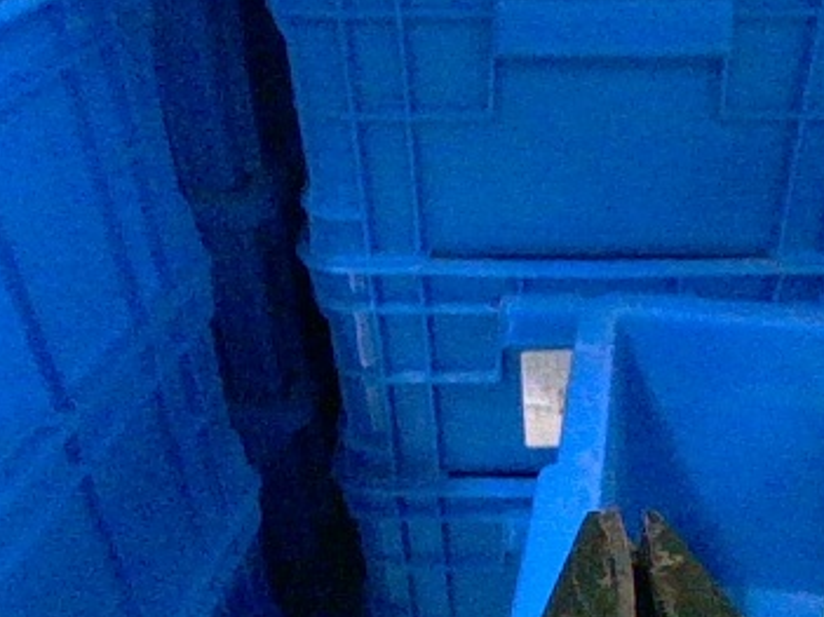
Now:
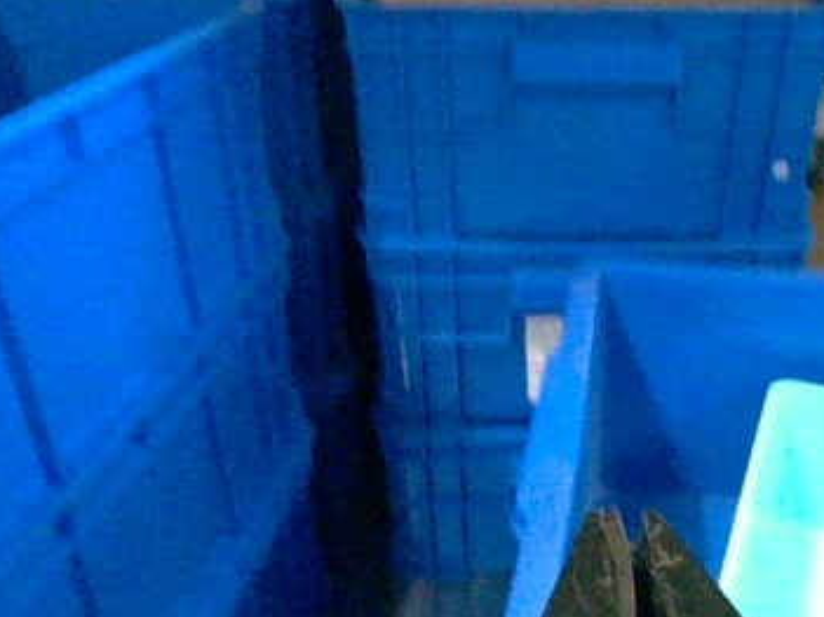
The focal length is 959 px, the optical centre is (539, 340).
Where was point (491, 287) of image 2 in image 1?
[476, 317]
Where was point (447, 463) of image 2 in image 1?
[426, 520]
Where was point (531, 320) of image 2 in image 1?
[529, 357]
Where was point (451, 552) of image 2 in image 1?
[435, 614]
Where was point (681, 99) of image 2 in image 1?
[730, 74]
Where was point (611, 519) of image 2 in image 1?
on the gripper
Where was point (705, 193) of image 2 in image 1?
[756, 196]
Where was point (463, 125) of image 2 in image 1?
[433, 111]
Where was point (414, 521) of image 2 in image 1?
[389, 581]
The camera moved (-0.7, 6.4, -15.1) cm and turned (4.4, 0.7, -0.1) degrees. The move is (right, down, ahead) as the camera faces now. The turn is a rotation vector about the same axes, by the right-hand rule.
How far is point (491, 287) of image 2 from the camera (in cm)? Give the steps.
In image 1: (476, 317)
Lens distortion: small
With the camera's turn undone = (476, 317) rotated by (-4.4, -0.7, 0.1) degrees = (464, 391)
Disparity in y = 391 - 287 = 104 px
Pixels from centre = 391 - 340 = 51 px
Depth = (focal length × move down - pixels from centre × move ahead) / disparity = (959 × 6.4 - 51 × (-15.1)) / 104 = (6137.6 - (-770.1)) / 104 = 6907.7 / 104 = 66.4 cm
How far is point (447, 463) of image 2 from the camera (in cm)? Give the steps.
In image 1: (426, 520)
Lens distortion: small
With the camera's turn undone = (426, 520) rotated by (-4.4, -0.7, 0.1) degrees = (412, 598)
Disparity in y = 598 - 463 = 135 px
Pixels from centre = 598 - 340 = 258 px
Depth = (focal length × move down - pixels from centre × move ahead) / disparity = (959 × 6.4 - 258 × (-15.1)) / 135 = (6137.6 - (-3895.8)) / 135 = 10033.4 / 135 = 74.3 cm
